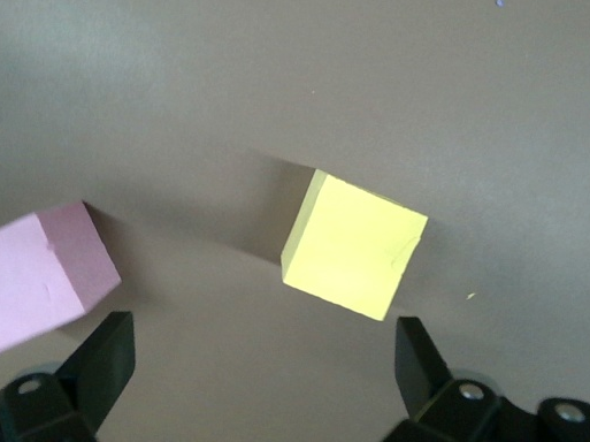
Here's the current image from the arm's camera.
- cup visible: no
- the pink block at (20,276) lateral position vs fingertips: left: 0.134 m
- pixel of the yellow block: (354,245)
